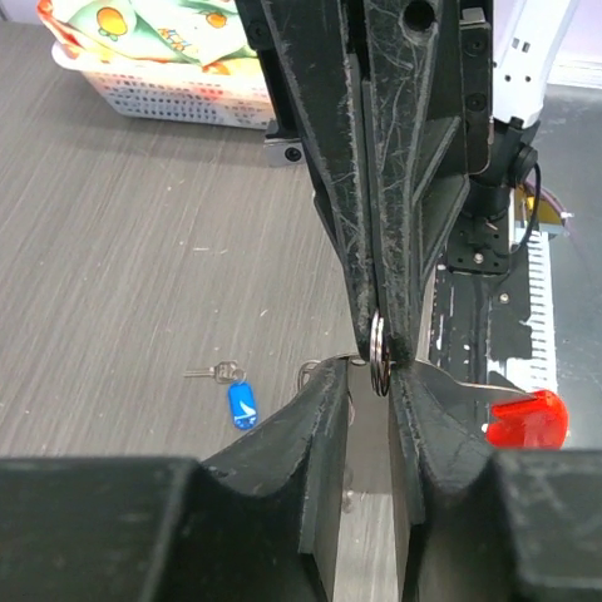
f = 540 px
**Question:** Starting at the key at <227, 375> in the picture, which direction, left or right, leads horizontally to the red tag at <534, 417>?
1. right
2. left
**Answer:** 1

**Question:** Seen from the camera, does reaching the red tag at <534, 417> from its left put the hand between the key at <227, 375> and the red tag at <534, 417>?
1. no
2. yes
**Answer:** 2

